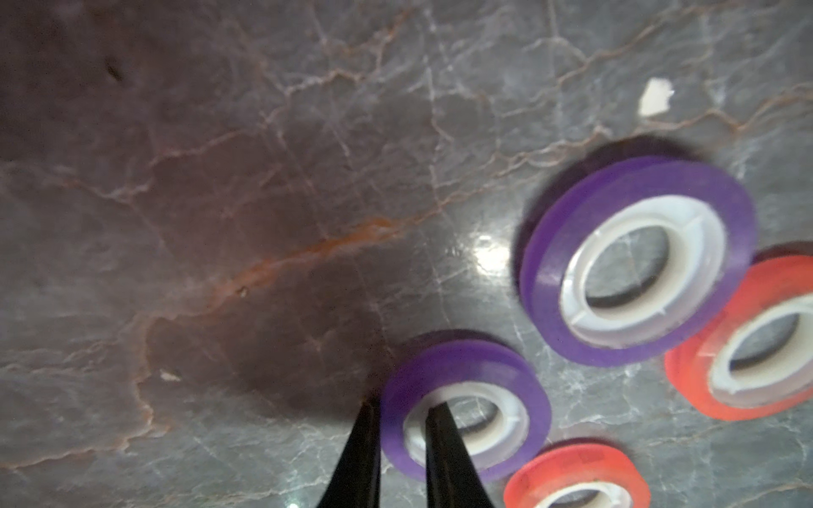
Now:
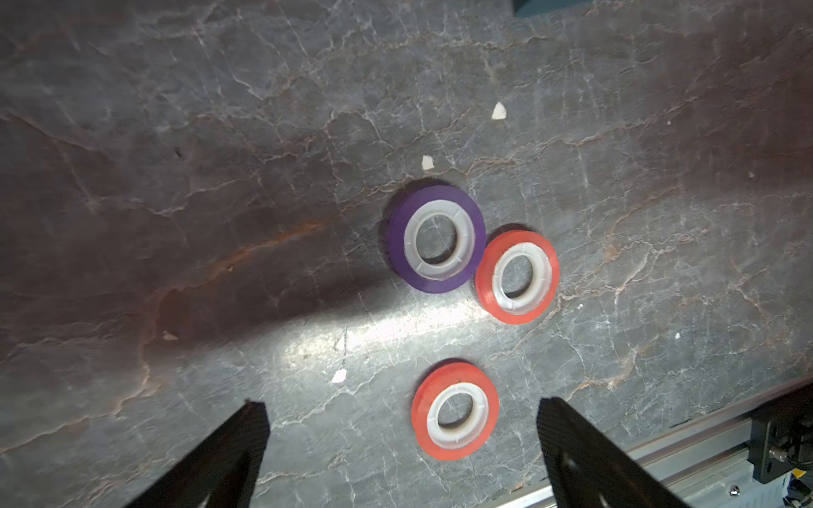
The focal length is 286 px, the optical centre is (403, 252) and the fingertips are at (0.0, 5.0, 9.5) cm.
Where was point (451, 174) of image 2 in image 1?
[703, 127]
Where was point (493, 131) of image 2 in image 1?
out of view
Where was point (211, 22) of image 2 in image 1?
out of view
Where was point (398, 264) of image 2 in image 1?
[539, 307]
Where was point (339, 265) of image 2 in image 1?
[426, 299]
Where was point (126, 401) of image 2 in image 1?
[133, 439]
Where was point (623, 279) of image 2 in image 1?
out of view
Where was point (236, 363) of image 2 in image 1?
[265, 415]
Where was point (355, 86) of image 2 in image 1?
out of view
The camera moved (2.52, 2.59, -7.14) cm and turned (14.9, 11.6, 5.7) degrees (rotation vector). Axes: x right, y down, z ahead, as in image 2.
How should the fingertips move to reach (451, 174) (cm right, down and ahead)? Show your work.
Match in image 1: (703, 127)
Lens distortion: small
With the camera's turn undone = (703, 127) rotated by (-14.9, -11.6, -5.7) degrees = (579, 200)
Disparity in x = 579 - 451 = 128 px
Pixels from centre = 579 - 403 = 176 px
Depth = (focal length * move right - pixels from centre * move ahead) / disparity = (286 * 2.52 - 176 * (-7.14)) / 128 = (720.72 - (-1256.64)) / 128 = 1977.36 / 128 = 15.4 cm
Right of the camera ~ 2.6 cm
Down from the camera ~ -4.0 cm
Offset = (right, down, depth) - fingertips = (2.6, -4.0, 15.4) - (0.0, 5.0, 9.5) = (2.6, -9.0, 5.9) cm
Would the fingertips close on that exact spot? no
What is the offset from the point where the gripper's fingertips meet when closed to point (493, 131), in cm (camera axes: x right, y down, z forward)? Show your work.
Match in image 1: out of view, so can't triangulate
Estimated depth ~ 15.6 cm
Right of the camera ~ 5.0 cm
Down from the camera ~ -6.2 cm
Offset = (right, down, depth) - fingertips = (5.0, -6.2, 15.6) - (0.0, 5.0, 9.5) = (5.0, -11.2, 6.1) cm
Would the fingertips close on that exact spot? no
